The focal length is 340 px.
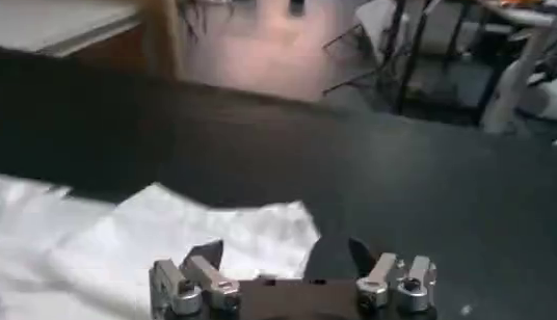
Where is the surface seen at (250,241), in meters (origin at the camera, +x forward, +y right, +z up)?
(0.324, -0.027, -0.078)

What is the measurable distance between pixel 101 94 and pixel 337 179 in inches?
16.40

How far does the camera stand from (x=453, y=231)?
353mm

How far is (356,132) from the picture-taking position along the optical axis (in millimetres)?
500

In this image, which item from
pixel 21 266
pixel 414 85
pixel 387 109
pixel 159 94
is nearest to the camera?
pixel 21 266

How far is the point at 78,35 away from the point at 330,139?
752mm

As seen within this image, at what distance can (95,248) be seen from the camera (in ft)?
0.993

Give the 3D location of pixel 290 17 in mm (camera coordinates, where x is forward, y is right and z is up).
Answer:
(4287, 150, 1794)

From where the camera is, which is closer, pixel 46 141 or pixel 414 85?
pixel 46 141

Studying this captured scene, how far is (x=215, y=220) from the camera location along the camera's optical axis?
34.3cm

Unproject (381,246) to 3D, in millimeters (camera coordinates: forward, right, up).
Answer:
(332, 101, -85)

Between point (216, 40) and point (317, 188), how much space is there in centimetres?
338.2

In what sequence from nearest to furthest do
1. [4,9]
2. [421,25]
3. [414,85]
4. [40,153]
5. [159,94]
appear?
[40,153] < [159,94] < [4,9] < [421,25] < [414,85]

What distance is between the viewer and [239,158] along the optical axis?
434 mm

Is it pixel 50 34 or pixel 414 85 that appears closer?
pixel 50 34

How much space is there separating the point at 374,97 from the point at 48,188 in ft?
7.653

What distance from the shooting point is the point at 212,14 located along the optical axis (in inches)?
166.70

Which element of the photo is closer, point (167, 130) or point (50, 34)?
point (167, 130)

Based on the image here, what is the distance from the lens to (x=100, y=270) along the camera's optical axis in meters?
0.285

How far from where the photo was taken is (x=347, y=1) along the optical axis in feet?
16.903

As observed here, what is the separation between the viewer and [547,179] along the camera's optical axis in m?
0.431

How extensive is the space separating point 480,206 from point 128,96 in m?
0.532

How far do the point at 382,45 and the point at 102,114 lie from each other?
2.938 meters
